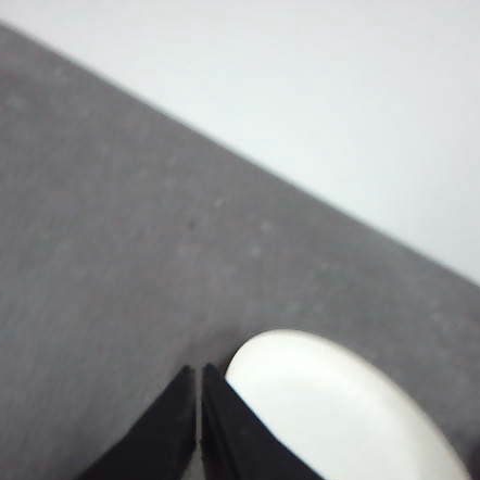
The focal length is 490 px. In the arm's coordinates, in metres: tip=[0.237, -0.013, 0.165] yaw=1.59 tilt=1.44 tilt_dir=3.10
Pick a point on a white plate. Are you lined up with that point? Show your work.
White plate: pixel (343, 434)
Where the gripper would land if lowered straight down: below the image
Offset right in the image ≈ 0.182 m
Offset up in the image ≈ 0.160 m
Image right, in the arm's axes = (cos(yaw), sin(yaw)) = (cos(1.59), sin(1.59)) = (-0.019, 1.000)
Image up, in the arm's axes = (-sin(yaw), cos(yaw)) = (-1.000, -0.019)
Move = offset right × image right + offset up × image up = 0.182 × (-0.019, 1.000) + 0.160 × (-1.000, -0.019) = (-0.163, 0.179) m
New position = tip + move = (0.237, -0.013) + (-0.163, 0.179) = (0.074, 0.166) m
Distance to move = √((-0.163)² + 0.179²) = 0.242 m
Lined up (within 0.02 m)? 0.242 ≥ 0.02, so no
